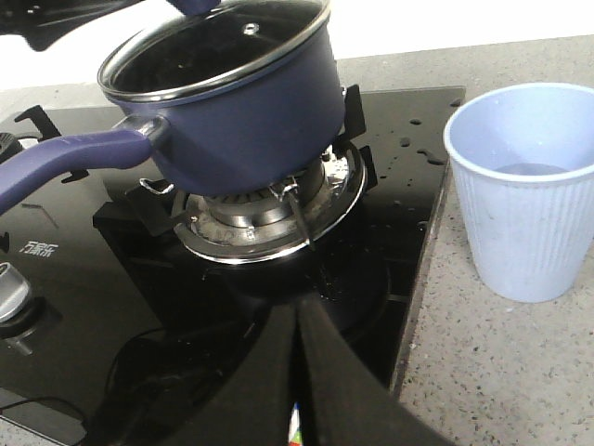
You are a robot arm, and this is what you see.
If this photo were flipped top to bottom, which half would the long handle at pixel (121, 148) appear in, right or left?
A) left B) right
A
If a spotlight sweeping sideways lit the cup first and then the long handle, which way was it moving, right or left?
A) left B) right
A
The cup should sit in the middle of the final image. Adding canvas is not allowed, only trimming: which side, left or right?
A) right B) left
B
